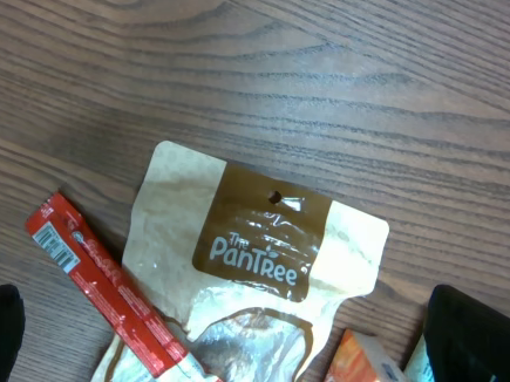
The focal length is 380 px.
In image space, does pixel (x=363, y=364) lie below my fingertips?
yes
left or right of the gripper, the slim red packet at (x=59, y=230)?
left
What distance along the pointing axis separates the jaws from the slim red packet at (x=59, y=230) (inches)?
approximately 4.8 inches
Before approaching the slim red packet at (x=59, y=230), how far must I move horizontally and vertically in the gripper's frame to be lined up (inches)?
left by 3.8 inches and down by 2.4 inches
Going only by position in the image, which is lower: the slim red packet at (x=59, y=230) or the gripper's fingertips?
the gripper's fingertips
